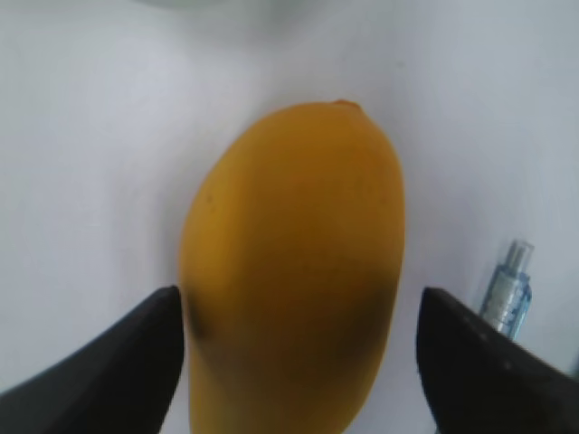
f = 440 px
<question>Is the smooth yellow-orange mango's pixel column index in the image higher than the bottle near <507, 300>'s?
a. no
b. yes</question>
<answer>a.</answer>
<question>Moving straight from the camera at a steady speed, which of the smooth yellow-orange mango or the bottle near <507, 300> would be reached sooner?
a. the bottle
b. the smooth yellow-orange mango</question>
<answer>b.</answer>
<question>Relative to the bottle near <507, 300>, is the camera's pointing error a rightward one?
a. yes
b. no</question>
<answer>b.</answer>
